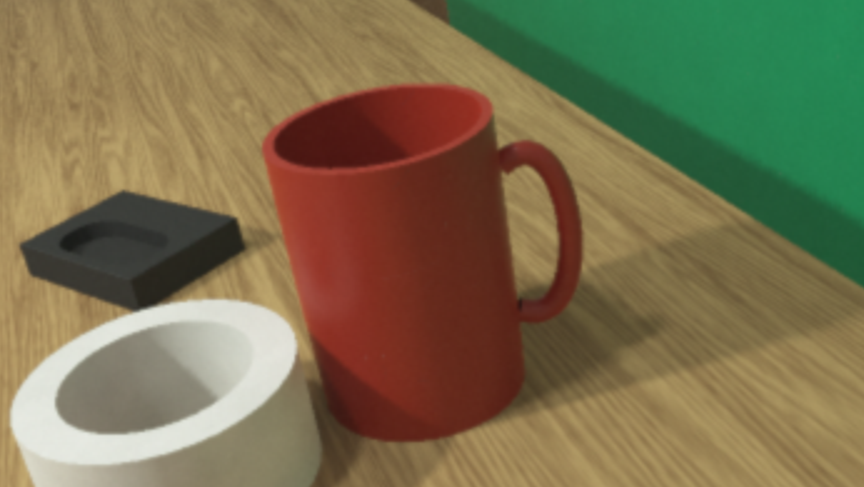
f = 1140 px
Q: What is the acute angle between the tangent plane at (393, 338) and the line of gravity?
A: 1 deg
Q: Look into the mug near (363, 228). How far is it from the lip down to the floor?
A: 114 millimeters
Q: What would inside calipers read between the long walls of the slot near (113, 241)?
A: 37 millimeters
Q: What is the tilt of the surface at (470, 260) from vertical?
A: 1 deg
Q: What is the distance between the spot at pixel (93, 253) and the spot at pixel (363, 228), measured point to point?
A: 279 millimeters
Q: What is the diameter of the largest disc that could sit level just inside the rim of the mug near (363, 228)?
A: 80 millimeters
